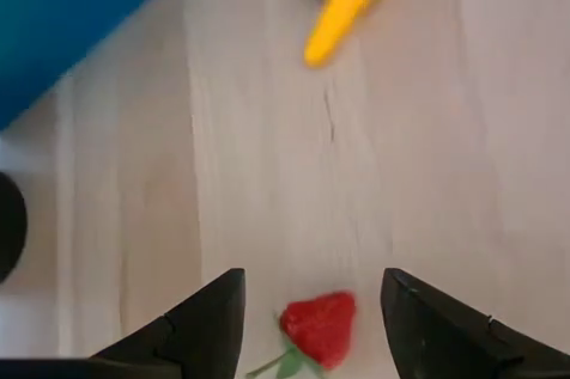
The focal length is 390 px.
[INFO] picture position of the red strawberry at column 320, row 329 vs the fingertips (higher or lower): lower
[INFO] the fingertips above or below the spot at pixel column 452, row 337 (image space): above
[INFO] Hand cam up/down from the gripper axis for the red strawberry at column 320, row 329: down
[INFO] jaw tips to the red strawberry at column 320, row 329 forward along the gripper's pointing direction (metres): 0.045
